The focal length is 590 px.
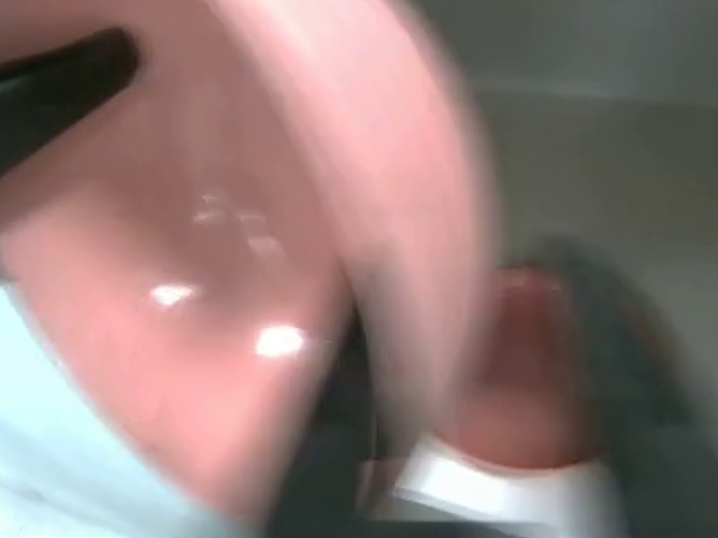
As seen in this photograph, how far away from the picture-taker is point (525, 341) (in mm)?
419

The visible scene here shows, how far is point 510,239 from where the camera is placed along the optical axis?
1.823 ft

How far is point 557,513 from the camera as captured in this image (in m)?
0.351

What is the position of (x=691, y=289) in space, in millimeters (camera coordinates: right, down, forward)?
(292, 19, 482)

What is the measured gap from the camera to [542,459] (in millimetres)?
362

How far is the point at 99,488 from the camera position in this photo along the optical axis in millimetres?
509

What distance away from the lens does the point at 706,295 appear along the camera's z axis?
0.476 metres

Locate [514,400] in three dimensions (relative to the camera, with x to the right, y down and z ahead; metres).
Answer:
(0.106, 0.090, 0.388)

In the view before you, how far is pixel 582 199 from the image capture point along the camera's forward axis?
0.565 meters

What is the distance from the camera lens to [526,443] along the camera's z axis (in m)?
0.370

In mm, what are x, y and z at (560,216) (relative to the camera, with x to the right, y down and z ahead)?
(200, -52, 560)

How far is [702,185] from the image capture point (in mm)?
567
